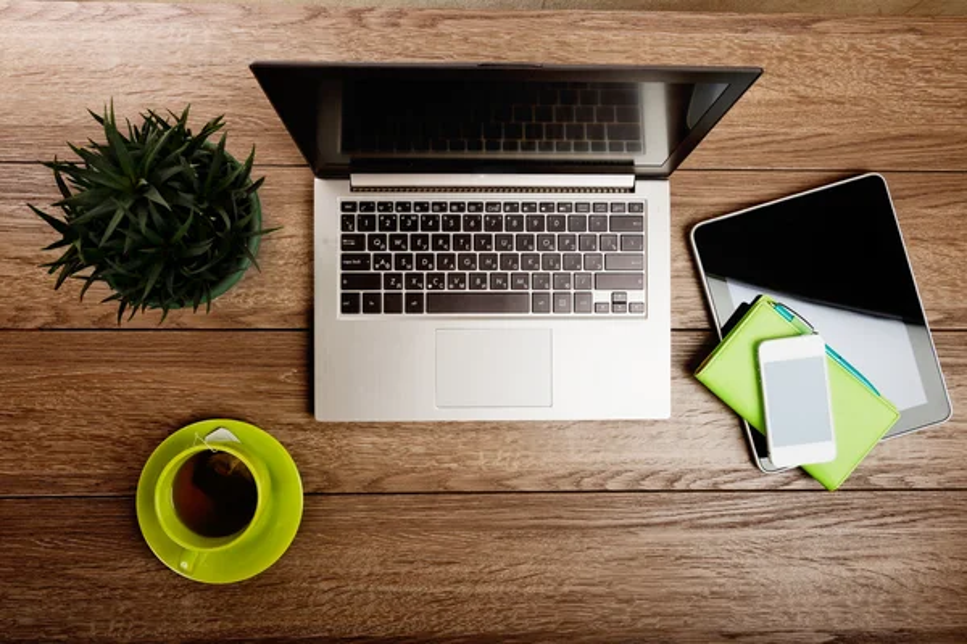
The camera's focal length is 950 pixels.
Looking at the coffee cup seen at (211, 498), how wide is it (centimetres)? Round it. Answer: 10 centimetres
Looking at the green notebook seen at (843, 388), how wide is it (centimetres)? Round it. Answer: 9 centimetres
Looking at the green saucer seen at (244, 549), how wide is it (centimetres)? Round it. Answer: 14 centimetres
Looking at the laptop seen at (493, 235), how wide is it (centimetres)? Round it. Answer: 32 centimetres
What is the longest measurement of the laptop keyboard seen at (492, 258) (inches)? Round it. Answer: 11 inches
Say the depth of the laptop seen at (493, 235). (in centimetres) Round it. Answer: 84 centimetres
